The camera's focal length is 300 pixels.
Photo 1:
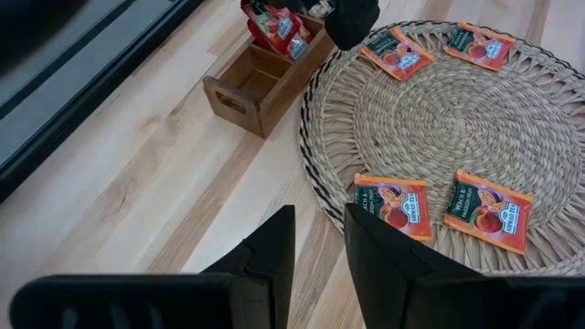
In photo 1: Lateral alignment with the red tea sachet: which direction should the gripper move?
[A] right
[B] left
A
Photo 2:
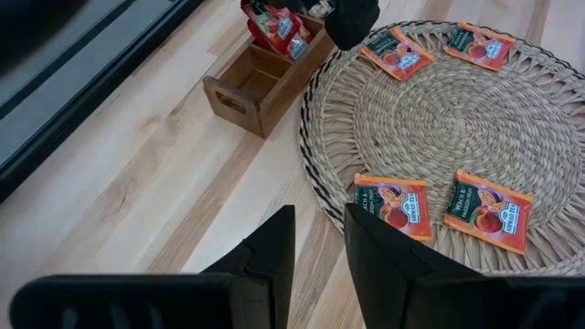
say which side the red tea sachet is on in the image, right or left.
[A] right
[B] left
A
